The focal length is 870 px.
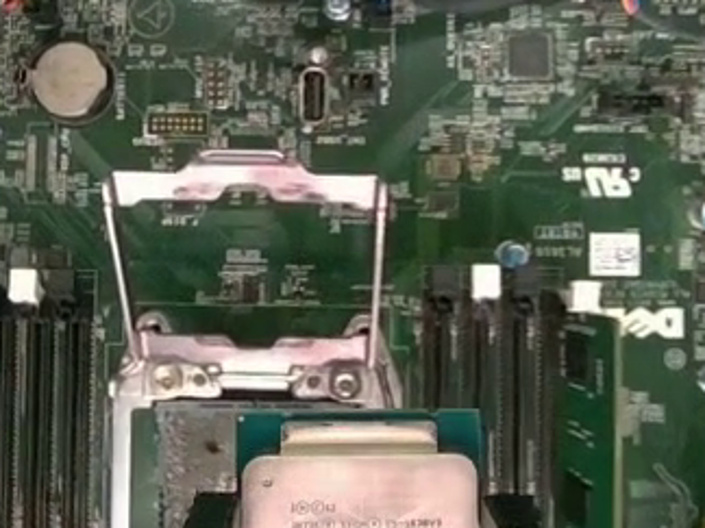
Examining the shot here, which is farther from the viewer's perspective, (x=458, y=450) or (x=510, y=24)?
(x=510, y=24)

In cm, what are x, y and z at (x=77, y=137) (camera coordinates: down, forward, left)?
(-3.4, 22.7, 7.4)

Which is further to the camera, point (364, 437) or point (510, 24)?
point (510, 24)

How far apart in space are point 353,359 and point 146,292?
0.057m

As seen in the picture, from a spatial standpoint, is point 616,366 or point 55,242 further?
point 55,242

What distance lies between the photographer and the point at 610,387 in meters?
0.202

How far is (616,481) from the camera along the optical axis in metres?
0.200

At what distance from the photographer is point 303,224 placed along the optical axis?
230 mm

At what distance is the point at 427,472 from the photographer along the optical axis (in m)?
0.162

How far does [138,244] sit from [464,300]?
87 mm

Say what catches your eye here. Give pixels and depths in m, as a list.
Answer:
- cpu cover [246,277]: 0.229 m

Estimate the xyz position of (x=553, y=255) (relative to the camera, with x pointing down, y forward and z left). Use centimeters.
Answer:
(-0.3, 23.2, -5.3)

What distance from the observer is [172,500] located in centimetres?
22.7

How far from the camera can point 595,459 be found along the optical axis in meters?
0.208

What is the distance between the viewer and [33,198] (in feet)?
0.744

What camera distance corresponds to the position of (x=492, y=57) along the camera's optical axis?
0.757ft

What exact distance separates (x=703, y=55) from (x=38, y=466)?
20.8cm
